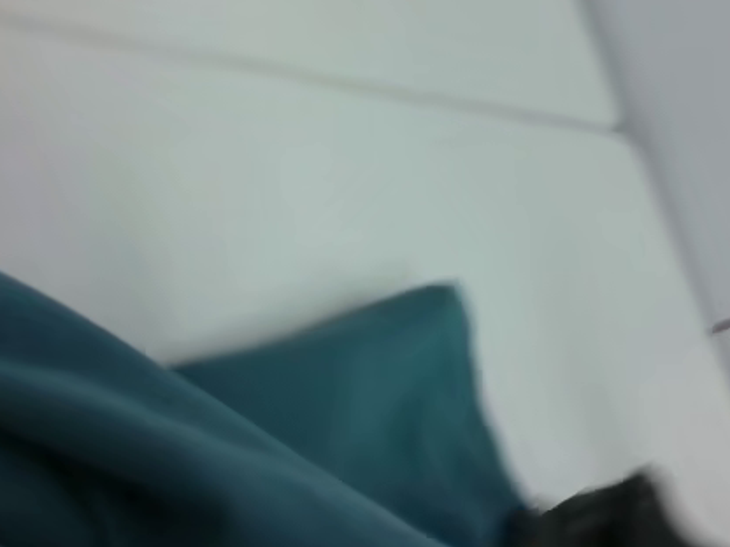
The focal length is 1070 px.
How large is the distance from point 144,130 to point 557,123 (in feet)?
1.379

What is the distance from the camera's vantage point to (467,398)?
1.907 ft

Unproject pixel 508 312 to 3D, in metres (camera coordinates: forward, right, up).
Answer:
(0.663, 0.087, -0.024)

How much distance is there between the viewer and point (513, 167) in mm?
743

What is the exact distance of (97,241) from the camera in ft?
1.438

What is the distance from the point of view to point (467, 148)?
27.78 inches

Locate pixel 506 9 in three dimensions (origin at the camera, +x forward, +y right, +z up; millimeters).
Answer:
(830, 109, 205)

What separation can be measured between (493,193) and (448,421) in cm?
20.1

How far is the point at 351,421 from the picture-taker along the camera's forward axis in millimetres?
499

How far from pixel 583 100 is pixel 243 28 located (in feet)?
1.280

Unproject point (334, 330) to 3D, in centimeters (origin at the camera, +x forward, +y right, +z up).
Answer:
(52.0, -1.5, -2.8)

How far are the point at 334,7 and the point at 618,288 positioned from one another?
30.2 centimetres

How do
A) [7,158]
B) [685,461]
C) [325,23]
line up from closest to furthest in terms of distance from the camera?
[7,158], [325,23], [685,461]

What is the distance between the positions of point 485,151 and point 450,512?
27.6 centimetres

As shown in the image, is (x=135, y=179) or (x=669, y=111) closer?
(x=135, y=179)

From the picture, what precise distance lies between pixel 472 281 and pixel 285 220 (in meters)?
0.156

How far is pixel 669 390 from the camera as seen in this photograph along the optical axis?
0.789 m

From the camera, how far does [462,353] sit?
592 mm

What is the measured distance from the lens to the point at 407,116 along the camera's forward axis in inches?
26.11

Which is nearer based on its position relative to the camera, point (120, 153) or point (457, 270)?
point (120, 153)

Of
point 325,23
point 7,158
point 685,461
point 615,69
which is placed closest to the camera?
point 7,158

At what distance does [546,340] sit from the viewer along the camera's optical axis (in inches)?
27.01

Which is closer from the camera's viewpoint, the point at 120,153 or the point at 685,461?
the point at 120,153
